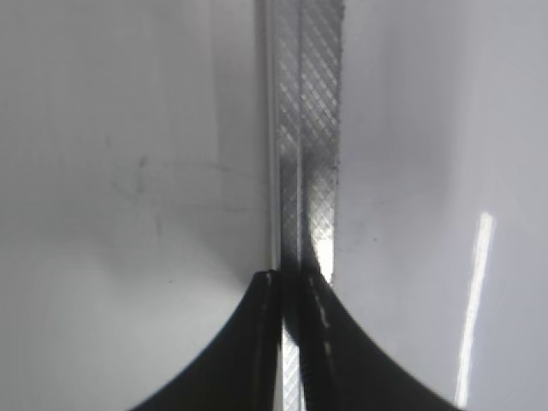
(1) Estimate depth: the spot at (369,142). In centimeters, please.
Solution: The range from the camera to the spot at (369,142) is 11.4cm.
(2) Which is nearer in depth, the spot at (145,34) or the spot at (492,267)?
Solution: Measured from the camera, the closer of the spot at (145,34) and the spot at (492,267) is the spot at (145,34).
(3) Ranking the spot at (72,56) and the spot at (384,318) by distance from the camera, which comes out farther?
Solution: Comparing the spot at (72,56) with the spot at (384,318), the object at greater depth is the spot at (384,318).
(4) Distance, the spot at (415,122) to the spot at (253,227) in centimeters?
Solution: Taking depth into account, the spot at (415,122) and the spot at (253,227) are 5.3cm apart.
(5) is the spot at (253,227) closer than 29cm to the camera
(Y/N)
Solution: Y
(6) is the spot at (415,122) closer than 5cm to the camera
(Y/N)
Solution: N
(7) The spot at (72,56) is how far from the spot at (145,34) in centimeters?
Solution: The distance separating the spot at (145,34) and the spot at (72,56) is roughly 1.8cm.
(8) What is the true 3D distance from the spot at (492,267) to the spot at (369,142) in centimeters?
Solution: Measured point to point, the spot at (492,267) and the spot at (369,142) are 5.8cm apart.
